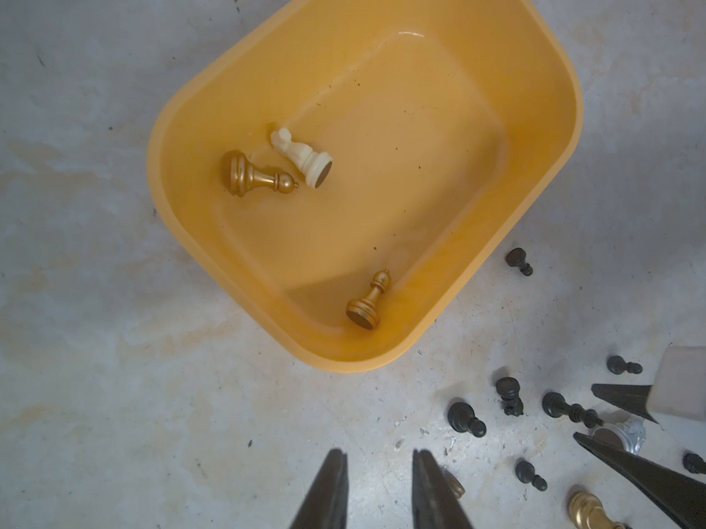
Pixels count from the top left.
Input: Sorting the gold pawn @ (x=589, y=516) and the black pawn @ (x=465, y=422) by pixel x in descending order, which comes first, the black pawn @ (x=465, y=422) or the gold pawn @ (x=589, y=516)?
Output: the gold pawn
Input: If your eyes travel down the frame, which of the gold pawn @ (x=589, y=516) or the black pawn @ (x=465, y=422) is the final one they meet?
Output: the gold pawn
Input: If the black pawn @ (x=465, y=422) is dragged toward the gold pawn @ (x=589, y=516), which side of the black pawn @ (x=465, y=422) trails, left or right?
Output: left
